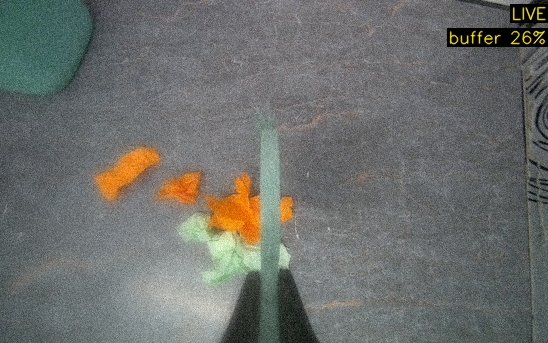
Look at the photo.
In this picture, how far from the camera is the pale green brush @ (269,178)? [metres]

0.090 m

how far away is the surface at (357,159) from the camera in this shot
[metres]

0.306 m

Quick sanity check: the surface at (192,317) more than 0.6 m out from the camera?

No

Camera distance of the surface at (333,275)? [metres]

0.273 m

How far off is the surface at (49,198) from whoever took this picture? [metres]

0.295 m

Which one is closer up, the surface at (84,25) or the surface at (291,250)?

The surface at (291,250)

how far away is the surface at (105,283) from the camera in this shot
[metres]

0.271 m

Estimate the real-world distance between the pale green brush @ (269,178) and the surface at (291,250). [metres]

0.220 m

